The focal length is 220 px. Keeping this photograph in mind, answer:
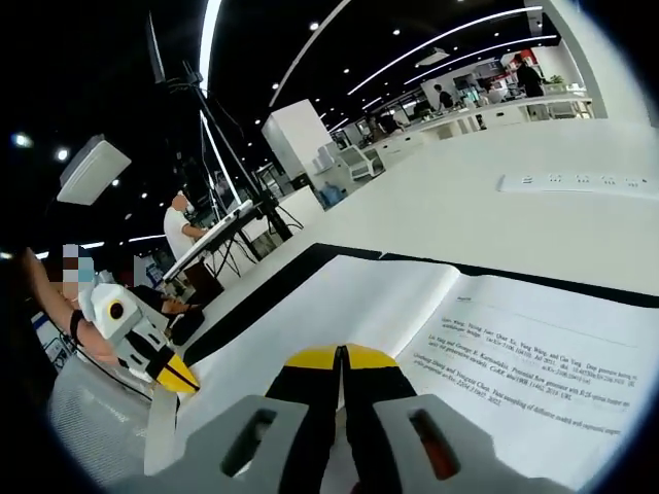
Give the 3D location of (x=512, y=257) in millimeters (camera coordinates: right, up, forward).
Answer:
(128, -4, 122)

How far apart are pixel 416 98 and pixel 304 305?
5666 millimetres

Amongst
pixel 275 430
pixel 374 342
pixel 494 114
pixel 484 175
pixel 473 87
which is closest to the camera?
pixel 275 430

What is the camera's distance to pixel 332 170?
11.829ft

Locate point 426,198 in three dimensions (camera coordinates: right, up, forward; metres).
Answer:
(0.133, 0.081, 0.301)

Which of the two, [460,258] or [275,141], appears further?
[275,141]

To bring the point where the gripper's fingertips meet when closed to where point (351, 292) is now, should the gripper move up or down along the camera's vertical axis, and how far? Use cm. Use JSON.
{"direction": "up", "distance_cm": 2.5}

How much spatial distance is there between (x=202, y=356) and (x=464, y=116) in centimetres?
249.0

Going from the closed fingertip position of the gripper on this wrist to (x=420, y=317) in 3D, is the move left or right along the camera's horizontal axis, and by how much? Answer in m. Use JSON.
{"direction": "right", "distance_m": 0.044}

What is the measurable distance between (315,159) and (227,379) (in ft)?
13.95

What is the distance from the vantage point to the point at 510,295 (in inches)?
3.47

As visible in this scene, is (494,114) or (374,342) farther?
(494,114)

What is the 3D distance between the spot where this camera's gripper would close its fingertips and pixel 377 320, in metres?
0.03

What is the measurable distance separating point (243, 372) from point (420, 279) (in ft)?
0.57

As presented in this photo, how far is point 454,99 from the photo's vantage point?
11.462 ft

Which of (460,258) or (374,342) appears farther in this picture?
(460,258)

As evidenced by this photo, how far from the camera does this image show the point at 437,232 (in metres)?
0.21

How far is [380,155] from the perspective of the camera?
269.9 cm

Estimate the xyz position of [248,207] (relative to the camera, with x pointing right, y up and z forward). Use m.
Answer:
(-0.198, 0.098, 0.445)

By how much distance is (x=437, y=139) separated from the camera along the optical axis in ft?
7.10

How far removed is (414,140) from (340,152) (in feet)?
4.41

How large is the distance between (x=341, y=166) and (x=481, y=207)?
3.42 metres

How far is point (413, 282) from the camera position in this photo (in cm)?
15.2

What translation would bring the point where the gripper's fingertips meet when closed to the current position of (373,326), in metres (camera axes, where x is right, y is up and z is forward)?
(0.019, 0.012, 0.011)

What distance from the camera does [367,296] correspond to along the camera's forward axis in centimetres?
17.5

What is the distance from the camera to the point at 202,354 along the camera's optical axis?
0.23m

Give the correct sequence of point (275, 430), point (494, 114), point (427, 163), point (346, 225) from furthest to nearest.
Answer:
point (494, 114), point (427, 163), point (346, 225), point (275, 430)
